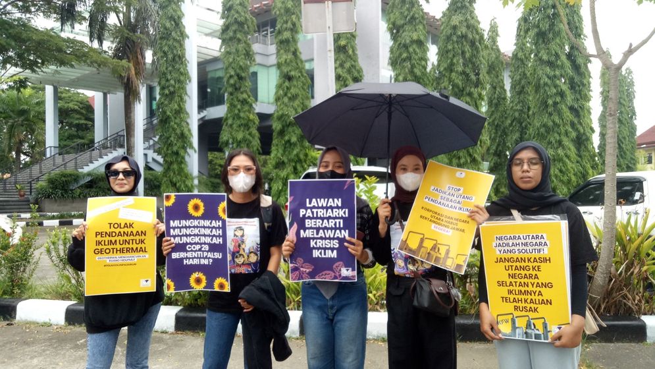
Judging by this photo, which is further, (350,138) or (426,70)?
(426,70)

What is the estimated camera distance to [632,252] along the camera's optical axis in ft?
14.7

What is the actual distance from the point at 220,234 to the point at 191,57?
19171mm

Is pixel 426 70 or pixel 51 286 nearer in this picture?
pixel 51 286

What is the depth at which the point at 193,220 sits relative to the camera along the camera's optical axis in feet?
8.75

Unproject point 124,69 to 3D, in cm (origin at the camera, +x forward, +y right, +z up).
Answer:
(1438, -616, 348)

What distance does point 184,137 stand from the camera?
63.1 ft

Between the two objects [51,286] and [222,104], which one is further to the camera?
[222,104]

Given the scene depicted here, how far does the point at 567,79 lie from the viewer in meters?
16.1

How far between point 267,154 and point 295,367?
3198 cm

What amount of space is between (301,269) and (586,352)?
2.92 metres

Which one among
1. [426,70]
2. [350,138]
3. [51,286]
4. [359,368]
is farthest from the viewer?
[426,70]

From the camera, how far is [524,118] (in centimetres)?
1961

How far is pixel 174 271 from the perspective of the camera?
2695 millimetres

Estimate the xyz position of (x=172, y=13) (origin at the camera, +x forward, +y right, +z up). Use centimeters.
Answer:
(1870, -609, 672)

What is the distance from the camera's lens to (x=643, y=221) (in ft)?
15.2

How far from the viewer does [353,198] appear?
103 inches

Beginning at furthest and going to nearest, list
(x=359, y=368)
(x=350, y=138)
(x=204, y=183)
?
1. (x=204, y=183)
2. (x=350, y=138)
3. (x=359, y=368)

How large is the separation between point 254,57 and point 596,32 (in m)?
15.7

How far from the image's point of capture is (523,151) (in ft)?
7.66

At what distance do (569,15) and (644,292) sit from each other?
44.8ft

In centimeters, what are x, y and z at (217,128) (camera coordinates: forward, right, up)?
(2717, -629, 318)

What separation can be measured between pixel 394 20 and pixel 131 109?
10704 mm
